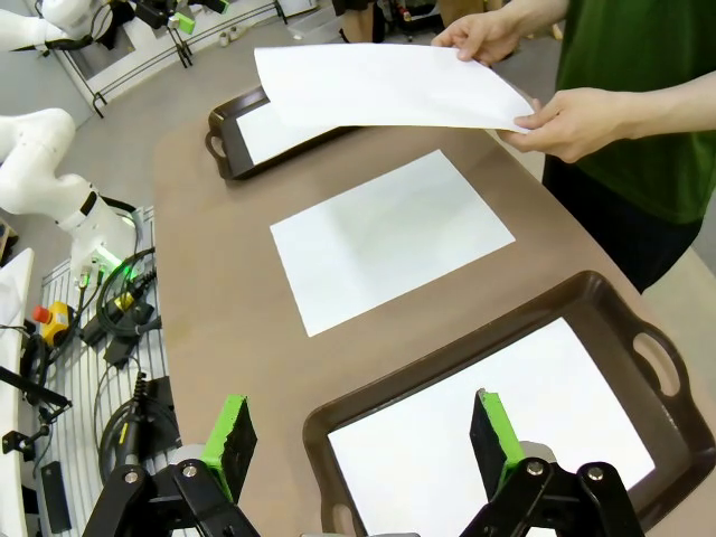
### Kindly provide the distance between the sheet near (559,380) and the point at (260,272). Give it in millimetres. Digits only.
415

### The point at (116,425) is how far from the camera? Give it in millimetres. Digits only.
614

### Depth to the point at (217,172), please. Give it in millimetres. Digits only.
718

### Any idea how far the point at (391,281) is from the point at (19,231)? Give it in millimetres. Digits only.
3785

